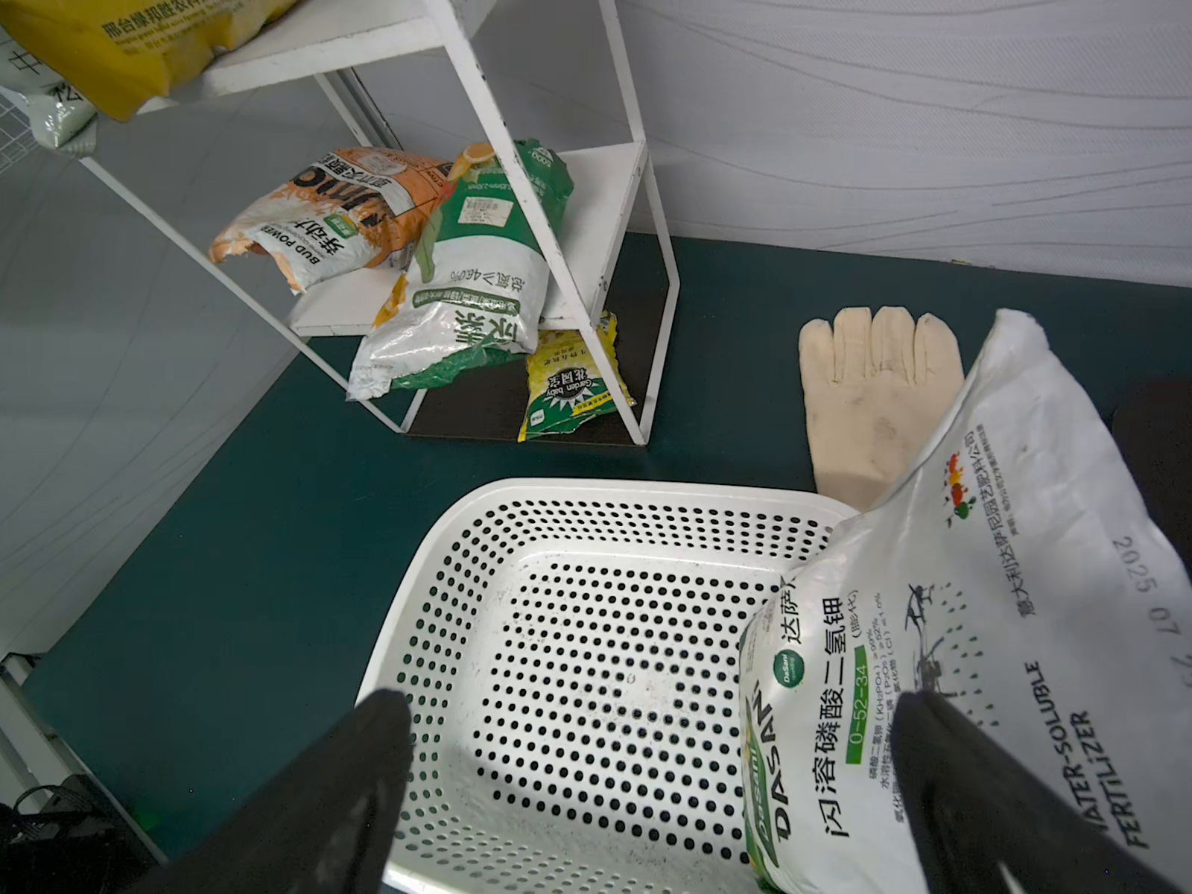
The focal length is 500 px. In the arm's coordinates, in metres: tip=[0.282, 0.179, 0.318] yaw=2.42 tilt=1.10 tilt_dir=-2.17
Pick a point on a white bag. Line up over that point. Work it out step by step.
White bag: at (996, 579)
Spot straight below the gripper: (738, 793)
Gap right in the image ~ 0.106 m
Gap up in the image ~ 0.052 m
Image right, in the arm's axes = (cos(yaw), sin(yaw)) = (cos(2.42), sin(2.42)) = (-0.751, 0.661)
Image up, in the arm's axes = (-sin(yaw), cos(yaw)) = (-0.661, -0.751)
Move = gap right * image right + gap up * image up = 0.106 * (-0.751, 0.661) + 0.052 * (-0.661, -0.751) = (-0.114, 0.031) m
Goal = tip + move = (0.282, 0.179) + (-0.114, 0.031) = (0.168, 0.210) m
Distance to move = sqrt((-0.114)**2 + 0.031**2) = 0.118 m
Already lined up (within 0.02 m)? 0.118 >= 0.02, so no
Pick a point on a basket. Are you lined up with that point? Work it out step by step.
Basket: at (454, 557)
Spot straight below the gripper: (738, 793)
Gap right in the image ~ -0.212 m
Gap up in the image ~ 0.147 m
Image right, in the arm's axes = (cos(yaw), sin(yaw)) = (cos(2.42), sin(2.42)) = (-0.751, 0.661)
Image up, in the arm's axes = (-sin(yaw), cos(yaw)) = (-0.661, -0.751)
Move = gap right * image right + gap up * image up = -0.212 * (-0.751, 0.661) + 0.147 * (-0.661, -0.751) = (0.062, -0.251) m
Goal = tip + move = (0.282, 0.179) + (0.062, -0.251) = (0.344, -0.072) m
Distance to move = sqrt(0.062**2 + (-0.251)**2) = 0.259 m
Lined up (within 0.02 m)? 0.259 >= 0.02, so no
